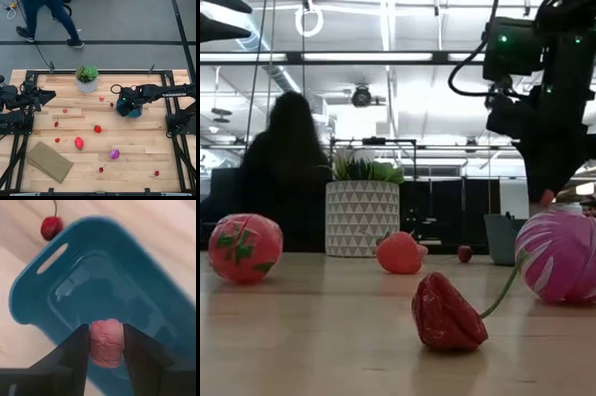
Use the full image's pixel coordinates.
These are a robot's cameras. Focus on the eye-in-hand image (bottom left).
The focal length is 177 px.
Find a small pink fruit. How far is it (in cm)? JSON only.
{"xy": [106, 342], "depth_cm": 9.5}
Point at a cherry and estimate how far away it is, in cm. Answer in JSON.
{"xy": [51, 226], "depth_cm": 16.5}
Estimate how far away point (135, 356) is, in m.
0.081
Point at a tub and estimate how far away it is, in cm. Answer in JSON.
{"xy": [81, 276], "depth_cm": 18.2}
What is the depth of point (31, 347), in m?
0.192
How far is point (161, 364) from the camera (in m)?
0.060
